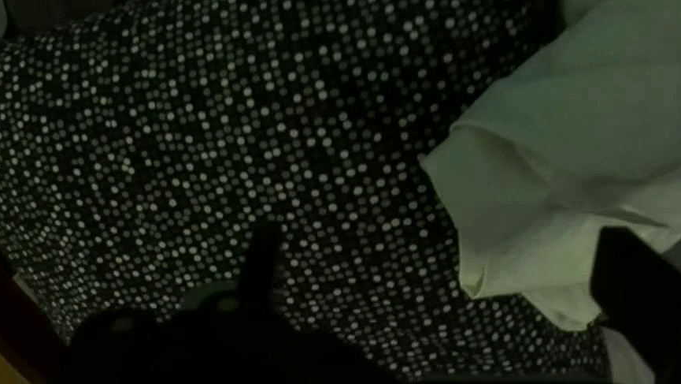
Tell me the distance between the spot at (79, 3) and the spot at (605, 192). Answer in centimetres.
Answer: 40.3 cm
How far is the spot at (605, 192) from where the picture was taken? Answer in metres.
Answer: 0.290 m
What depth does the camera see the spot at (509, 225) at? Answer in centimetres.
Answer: 30.6 cm
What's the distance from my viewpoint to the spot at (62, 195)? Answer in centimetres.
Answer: 36.9 cm
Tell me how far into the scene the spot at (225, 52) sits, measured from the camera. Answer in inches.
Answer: 12.6 in
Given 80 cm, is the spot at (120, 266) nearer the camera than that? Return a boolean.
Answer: true
